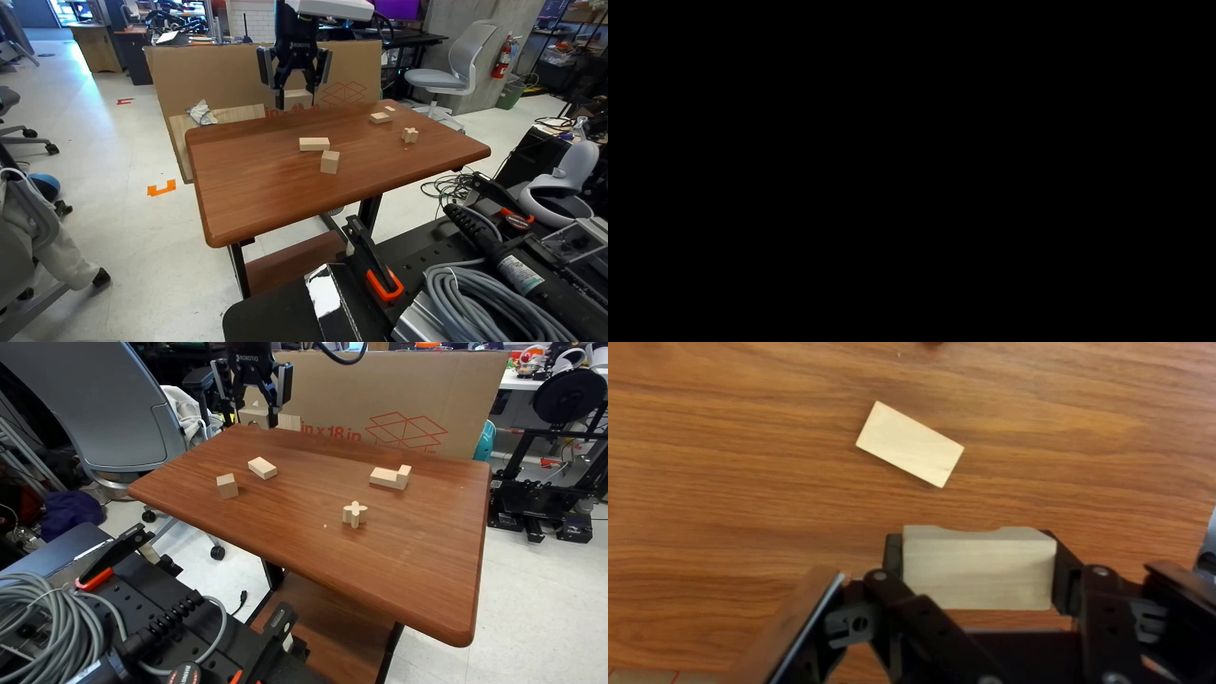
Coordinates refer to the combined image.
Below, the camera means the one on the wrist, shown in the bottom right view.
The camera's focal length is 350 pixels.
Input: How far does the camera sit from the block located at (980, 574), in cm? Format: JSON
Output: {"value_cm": 15}
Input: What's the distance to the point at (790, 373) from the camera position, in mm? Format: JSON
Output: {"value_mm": 216}
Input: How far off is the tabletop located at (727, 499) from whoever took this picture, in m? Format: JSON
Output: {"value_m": 0.24}
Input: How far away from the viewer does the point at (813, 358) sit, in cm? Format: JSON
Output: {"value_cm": 21}
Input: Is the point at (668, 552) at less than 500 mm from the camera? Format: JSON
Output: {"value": true}
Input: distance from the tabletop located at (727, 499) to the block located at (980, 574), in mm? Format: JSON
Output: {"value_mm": 182}
